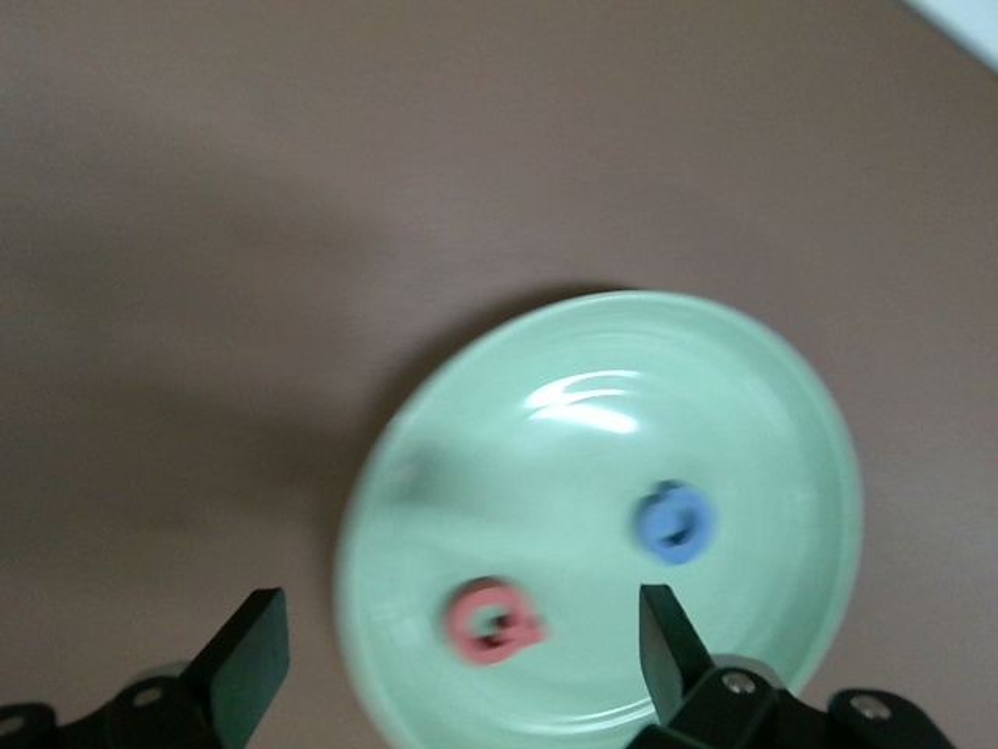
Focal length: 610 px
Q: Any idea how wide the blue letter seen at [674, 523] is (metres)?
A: 0.032 m.
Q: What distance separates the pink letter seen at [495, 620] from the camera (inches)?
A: 9.0 in.
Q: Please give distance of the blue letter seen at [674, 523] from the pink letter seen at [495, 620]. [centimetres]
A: 8.1 cm.
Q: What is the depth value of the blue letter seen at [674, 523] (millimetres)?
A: 242 mm.
